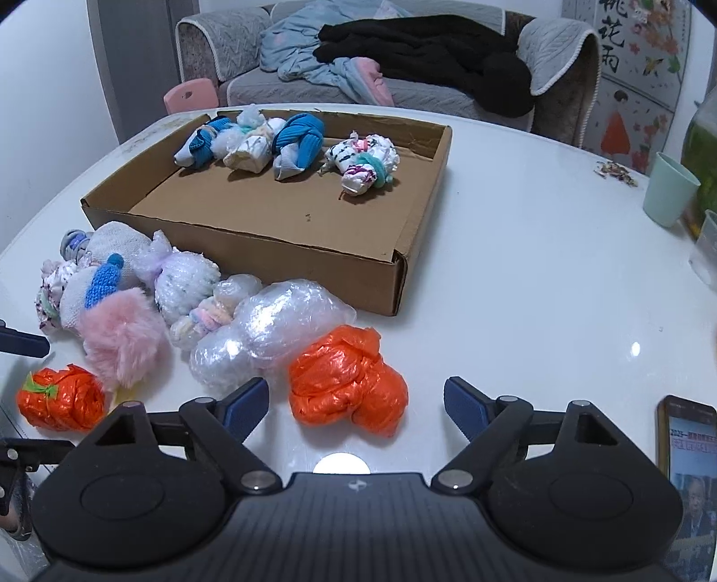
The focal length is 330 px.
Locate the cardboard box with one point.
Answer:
(251, 251)

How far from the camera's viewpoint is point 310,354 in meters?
0.147

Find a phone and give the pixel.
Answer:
[688, 470]

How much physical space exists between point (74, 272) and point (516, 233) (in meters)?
0.350

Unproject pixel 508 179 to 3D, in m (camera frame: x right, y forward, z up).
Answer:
(0.167, 0.321, 0.139)

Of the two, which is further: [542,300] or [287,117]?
[287,117]

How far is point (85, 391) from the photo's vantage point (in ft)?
0.452

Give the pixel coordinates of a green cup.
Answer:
[670, 188]

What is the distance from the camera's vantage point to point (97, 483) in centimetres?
4.2

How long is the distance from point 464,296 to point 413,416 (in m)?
0.091

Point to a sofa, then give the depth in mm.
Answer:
(314, 90), 986 mm

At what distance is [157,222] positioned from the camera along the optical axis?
0.202m

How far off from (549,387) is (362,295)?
124mm

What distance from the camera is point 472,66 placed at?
0.893 metres

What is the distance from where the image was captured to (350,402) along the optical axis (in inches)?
5.40

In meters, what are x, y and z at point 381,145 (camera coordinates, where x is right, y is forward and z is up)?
(0.024, 0.301, 0.158)

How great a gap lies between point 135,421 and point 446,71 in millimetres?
1176

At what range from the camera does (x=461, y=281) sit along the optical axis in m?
0.221

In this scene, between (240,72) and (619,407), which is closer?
(619,407)

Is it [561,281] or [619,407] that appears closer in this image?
[619,407]

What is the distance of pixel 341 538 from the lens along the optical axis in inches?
1.69
